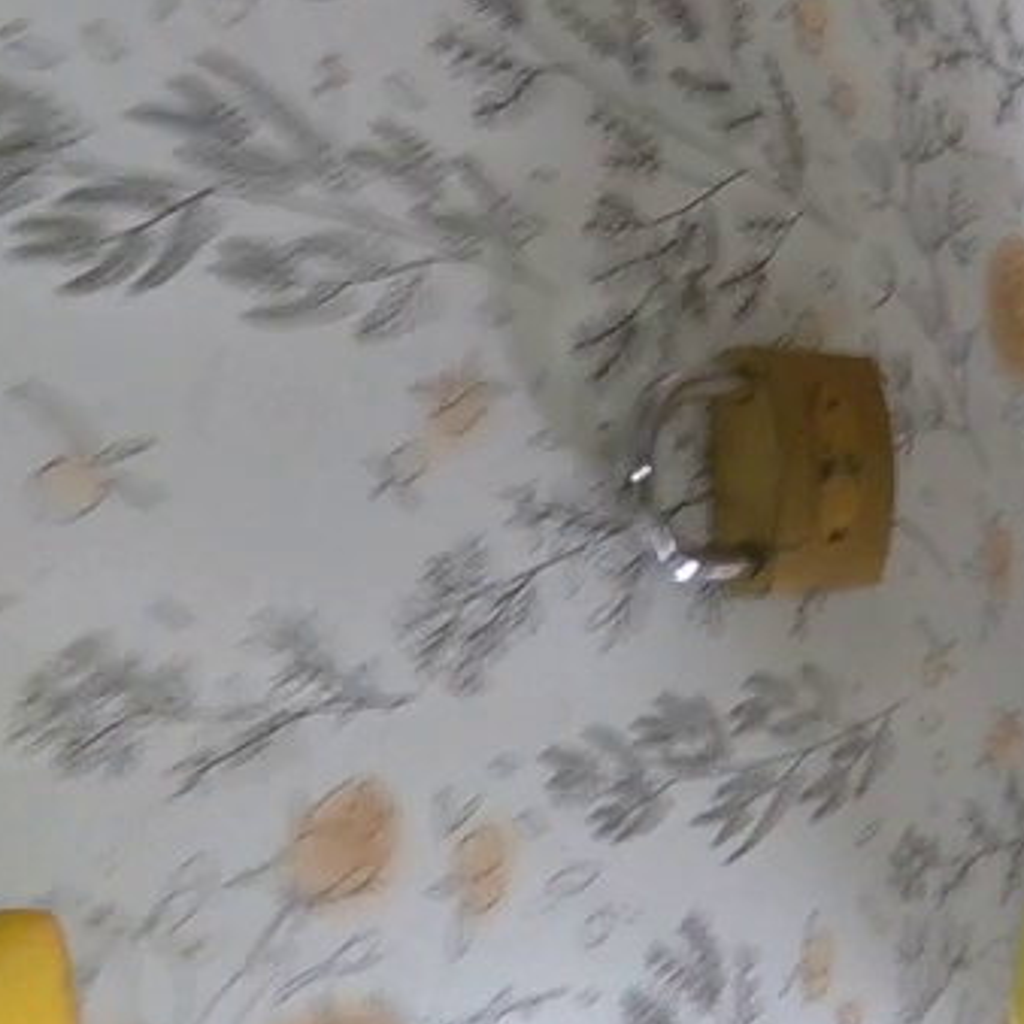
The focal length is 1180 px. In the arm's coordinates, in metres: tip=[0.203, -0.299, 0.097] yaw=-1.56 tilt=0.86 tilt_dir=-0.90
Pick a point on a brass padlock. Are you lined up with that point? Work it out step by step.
Brass padlock: at (798, 419)
Going straight down, the gripper lands at: (124, 815)
Offset right in the image ≈ 0.122 m
Offset up in the image ≈ 0.058 m
Image right, in the arm's axes = (cos(yaw), sin(yaw)) = (cos(-1.56), sin(-1.56)) = (0.011, -1.000)
Image up, in the arm's axes = (-sin(yaw), cos(yaw)) = (1.000, 0.011)
Move = offset right × image right + offset up × image up = 0.122 × (0.011, -1.000) + 0.058 × (1.000, 0.011) = (0.059, -0.121) m
New position = tip + move = (0.203, -0.299) + (0.059, -0.121) = (0.262, -0.420) m
Length of the move = √(0.059² + (-0.121)²) = 0.135 m
Lined up (within 0.02 m)? 0.135 ≥ 0.02, so no
